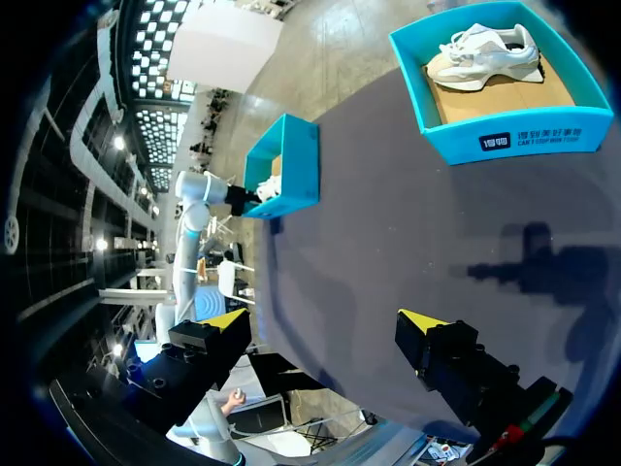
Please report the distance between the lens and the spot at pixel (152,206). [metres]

5.302 metres

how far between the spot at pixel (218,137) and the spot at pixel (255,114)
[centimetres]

331.0 centimetres

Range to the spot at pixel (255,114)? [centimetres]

365.3 centimetres

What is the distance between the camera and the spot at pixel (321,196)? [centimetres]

63.7 centimetres

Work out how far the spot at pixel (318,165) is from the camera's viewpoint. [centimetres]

65.0 centimetres

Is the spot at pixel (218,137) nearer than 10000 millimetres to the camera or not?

Yes

